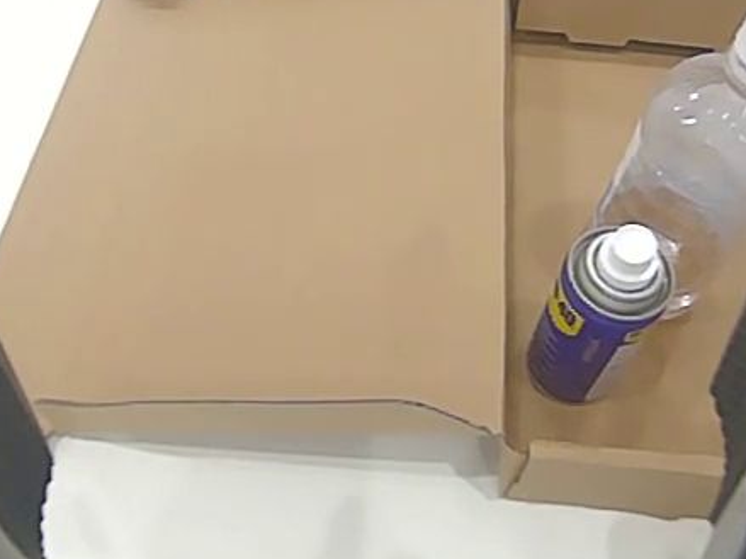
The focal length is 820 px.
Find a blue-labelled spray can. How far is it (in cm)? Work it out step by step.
Pixel: (612, 284)
Edge pixels: (552, 288), (641, 332)
Apparent size = √((641 − 552)² + (332 − 288)²) = 99 px
Physical size ≈ 3.9 cm
Depth = focal length × physical size / apparent size = 820 × 3.9 / 99 = 32.3 cm
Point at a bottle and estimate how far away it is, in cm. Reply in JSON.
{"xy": [726, 135], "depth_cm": 31.4}
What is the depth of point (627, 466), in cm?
31.8
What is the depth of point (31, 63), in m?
0.525
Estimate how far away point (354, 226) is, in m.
0.398
